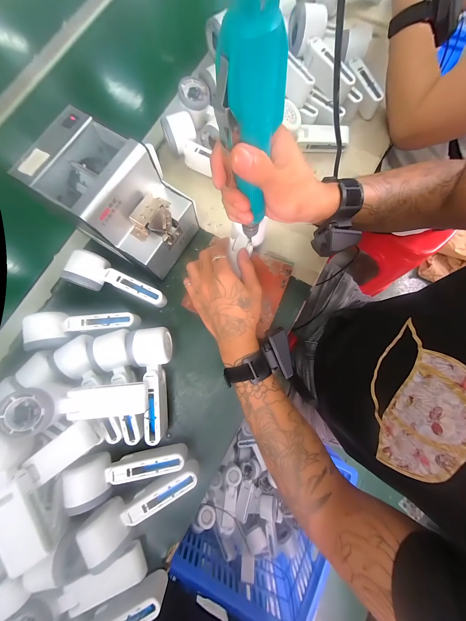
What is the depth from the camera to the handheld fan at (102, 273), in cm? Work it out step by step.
Edges: (66, 262), (167, 300)
True span across the view ~ 17.6 cm
Span in the image = sqrt((167 - 66)**2 + (300 - 262)**2) = 108 px
Focal length ~ 210 px
Distance = focal length * true span / span in the image = 210 * 17.6 / 108 = 34.2 cm
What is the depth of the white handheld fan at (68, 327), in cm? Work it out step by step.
Edges: (21, 333), (141, 319)
True span across the view ~ 19.1 cm
Span in the image = sqrt((141 - 21)**2 + (333 - 319)**2) = 121 px
Distance = focal length * true span / span in the image = 210 * 19.1 / 121 = 33.1 cm
